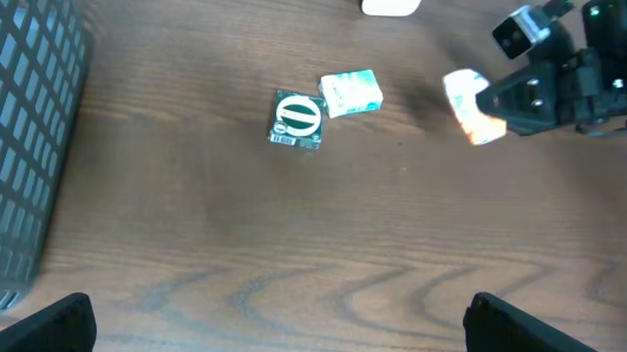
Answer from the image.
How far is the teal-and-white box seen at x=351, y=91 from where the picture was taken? 49.3 centimetres or so.
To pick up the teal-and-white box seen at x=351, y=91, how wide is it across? Something like 5.3 centimetres.
